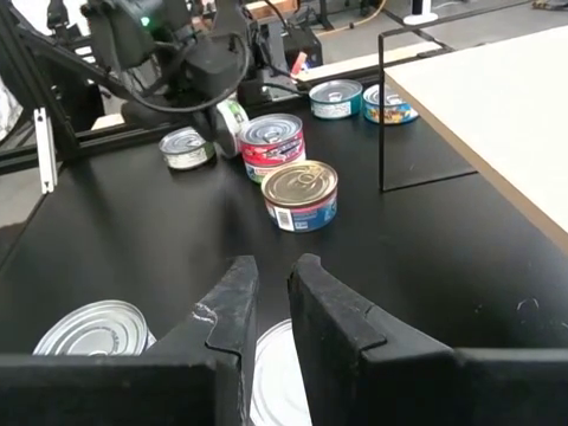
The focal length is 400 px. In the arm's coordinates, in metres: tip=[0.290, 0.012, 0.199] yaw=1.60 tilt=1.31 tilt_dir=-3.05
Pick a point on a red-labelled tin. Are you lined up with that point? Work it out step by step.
Red-labelled tin: pixel (271, 141)
Going straight down, the gripper lands: below the picture
Error right in the picture ≈ -0.014 m
Error up in the picture ≈ 0.368 m
Picture right, in the arm's axes = (cos(yaw), sin(yaw)) = (cos(1.60), sin(1.60)) = (-0.029, 1.000)
Picture up, in the arm's axes = (-sin(yaw), cos(yaw)) = (-1.000, -0.029)
Move = error right × picture right + error up × picture up = -0.014 × (-0.029, 1.000) + 0.368 × (-1.000, -0.029) = (-0.368, -0.025) m
Target = tip + move = (0.290, 0.012) + (-0.368, -0.025) = (-0.078, -0.013) m
Distance to move = √((-0.368)² + (-0.025)²) = 0.369 m
Lined up (within 0.02 m)? 0.369 ≥ 0.02, so no
